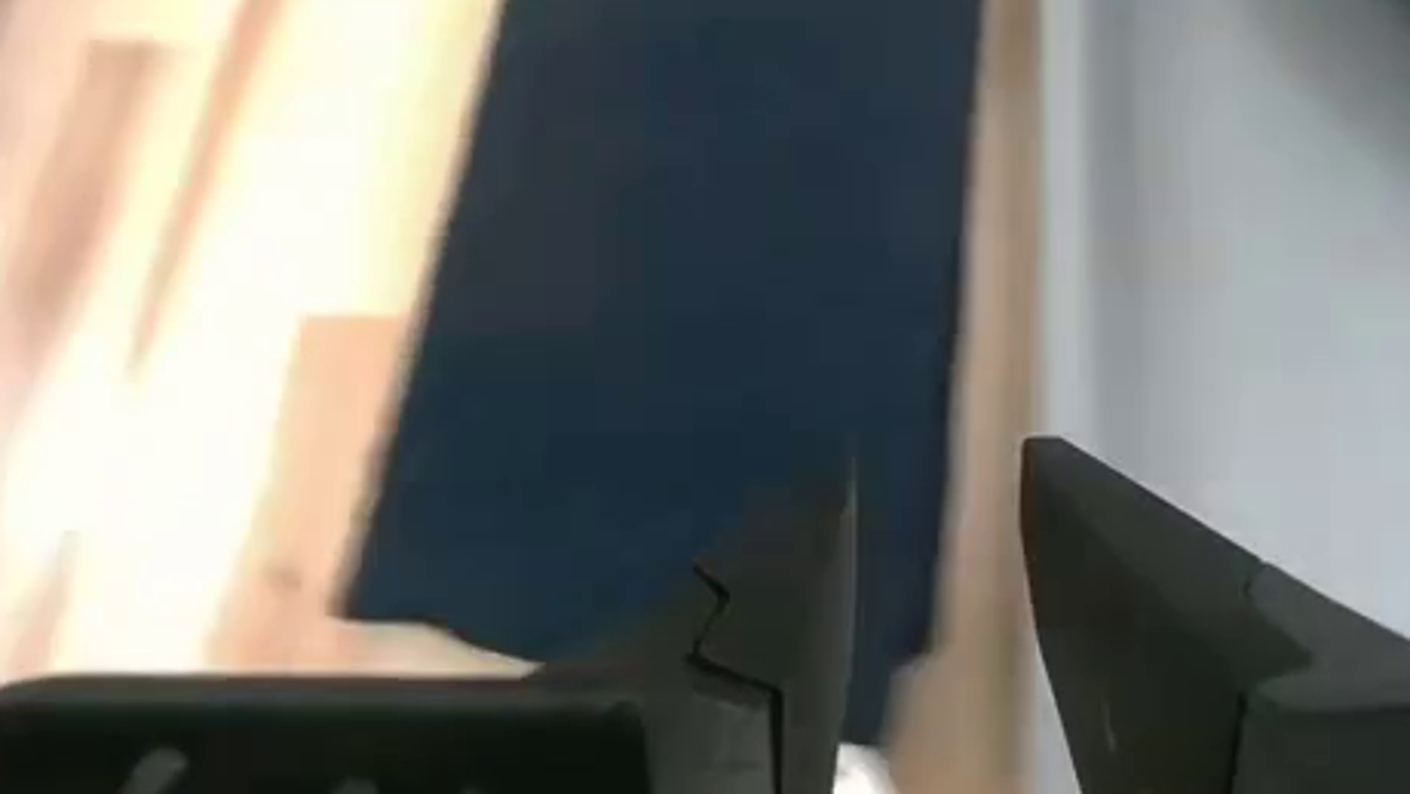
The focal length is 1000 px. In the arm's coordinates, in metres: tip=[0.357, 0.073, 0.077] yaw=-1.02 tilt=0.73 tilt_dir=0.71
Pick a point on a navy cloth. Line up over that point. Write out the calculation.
Navy cloth: pixel (688, 347)
Going straight down, the gripper lands at: (963, 565)
Error right in the picture ≈ -0.056 m
Error up in the picture ≈ 0.044 m
Picture right, in the arm's axes = (cos(yaw), sin(yaw)) = (cos(-1.02), sin(-1.02)) = (0.523, -0.852)
Picture up, in the arm's axes = (-sin(yaw), cos(yaw)) = (0.852, 0.523)
Move = error right × picture right + error up × picture up = -0.056 × (0.523, -0.852) + 0.044 × (0.852, 0.523) = (0.008, 0.071) m
New position = tip + move = (0.357, 0.073) + (0.008, 0.071) = (0.365, 0.144) m
Distance to move = √(0.008² + 0.071²) = 0.071 m
Already lined up (within 0.02 m)? 0.071 ≥ 0.02, so no
